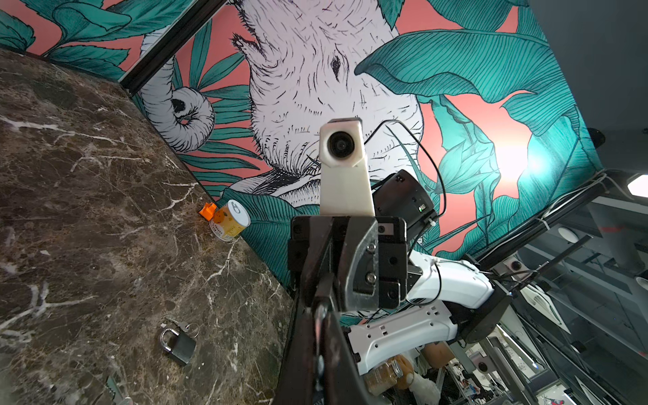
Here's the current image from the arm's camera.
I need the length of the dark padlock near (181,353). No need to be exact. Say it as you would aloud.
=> Two inches.
